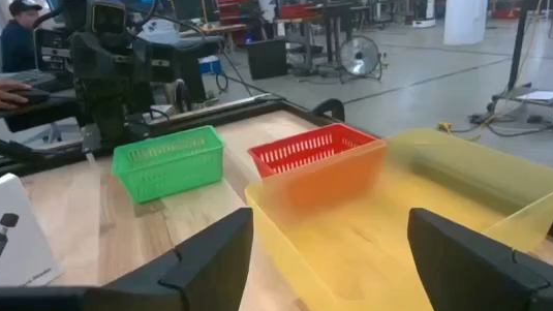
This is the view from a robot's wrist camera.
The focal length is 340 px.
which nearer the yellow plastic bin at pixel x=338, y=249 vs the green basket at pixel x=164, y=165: The yellow plastic bin.
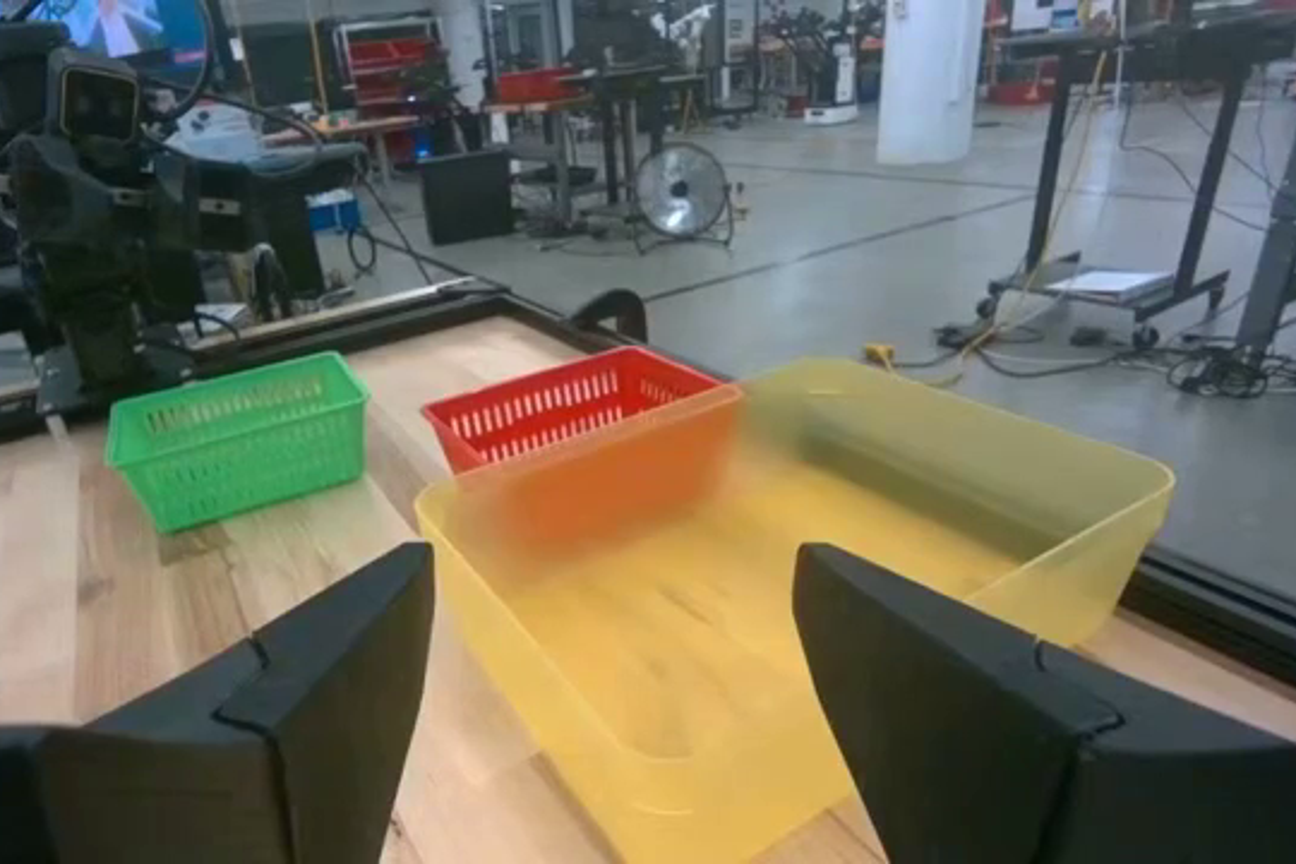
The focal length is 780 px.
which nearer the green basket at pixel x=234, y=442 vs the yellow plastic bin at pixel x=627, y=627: The yellow plastic bin.
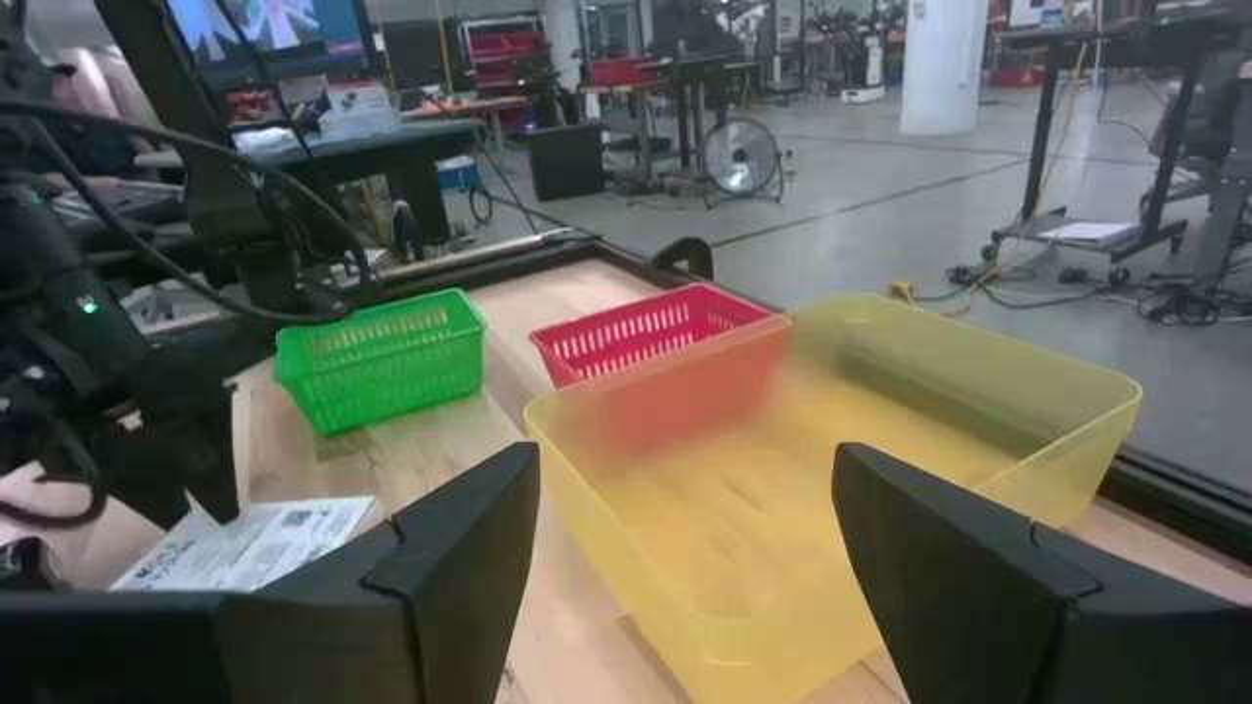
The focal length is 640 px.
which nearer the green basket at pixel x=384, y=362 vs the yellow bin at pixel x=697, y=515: The yellow bin.
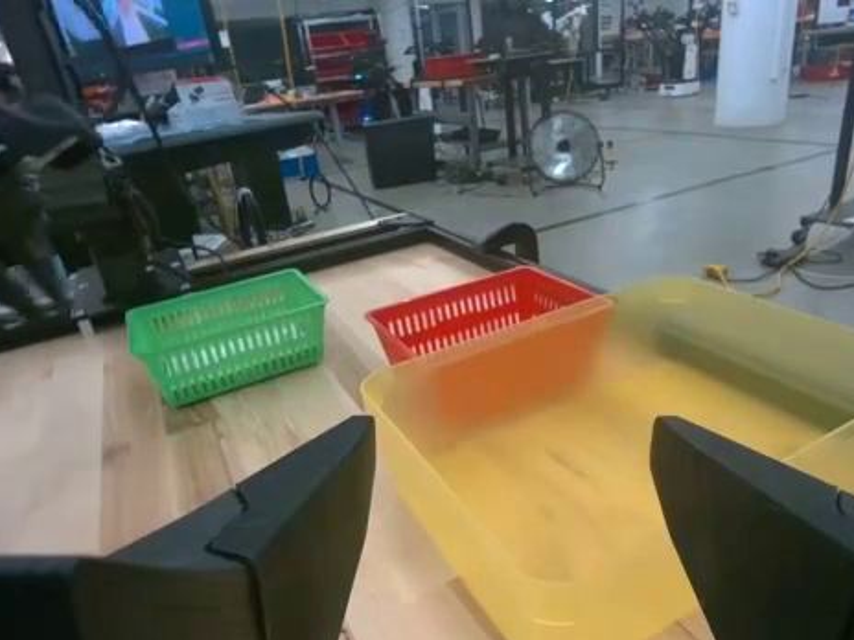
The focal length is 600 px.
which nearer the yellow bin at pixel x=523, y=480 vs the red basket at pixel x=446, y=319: The yellow bin.
